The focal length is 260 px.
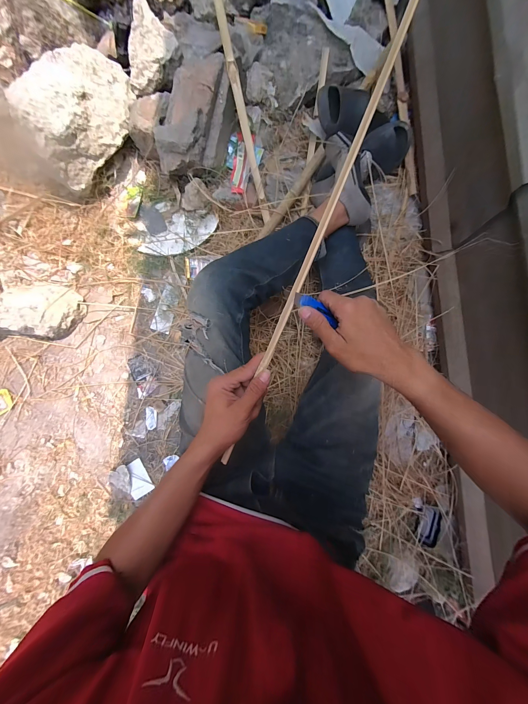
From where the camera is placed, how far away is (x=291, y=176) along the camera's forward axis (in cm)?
80.1

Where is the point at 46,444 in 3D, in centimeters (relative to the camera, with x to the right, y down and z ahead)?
(-67.8, 29.0, 80.7)

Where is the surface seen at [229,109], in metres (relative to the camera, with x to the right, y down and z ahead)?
(-0.098, -0.692, 0.740)

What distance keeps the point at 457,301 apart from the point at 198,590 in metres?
0.815

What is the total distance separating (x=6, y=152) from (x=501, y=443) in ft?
4.415

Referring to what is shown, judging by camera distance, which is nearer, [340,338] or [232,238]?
[340,338]

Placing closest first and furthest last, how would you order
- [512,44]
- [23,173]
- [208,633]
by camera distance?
[208,633]
[512,44]
[23,173]

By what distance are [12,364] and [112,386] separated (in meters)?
0.320

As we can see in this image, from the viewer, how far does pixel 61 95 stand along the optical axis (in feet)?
2.095

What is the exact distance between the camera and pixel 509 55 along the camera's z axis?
501 mm

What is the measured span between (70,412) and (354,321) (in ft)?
2.957

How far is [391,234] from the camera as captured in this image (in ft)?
2.573

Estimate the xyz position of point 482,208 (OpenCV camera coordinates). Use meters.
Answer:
(0.494, -0.324, 0.584)

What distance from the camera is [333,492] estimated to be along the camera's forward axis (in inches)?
18.30

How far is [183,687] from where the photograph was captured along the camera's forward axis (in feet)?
0.649

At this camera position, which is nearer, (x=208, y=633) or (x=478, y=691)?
(x=478, y=691)

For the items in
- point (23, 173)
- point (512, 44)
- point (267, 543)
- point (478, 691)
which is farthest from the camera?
point (23, 173)

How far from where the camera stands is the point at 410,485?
2.421 ft

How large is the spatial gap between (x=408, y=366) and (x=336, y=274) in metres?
0.444

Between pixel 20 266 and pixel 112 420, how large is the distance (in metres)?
0.576

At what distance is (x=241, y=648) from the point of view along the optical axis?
0.734 ft

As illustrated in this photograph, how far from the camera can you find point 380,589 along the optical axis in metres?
0.261

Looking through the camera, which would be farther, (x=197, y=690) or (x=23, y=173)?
(x=23, y=173)
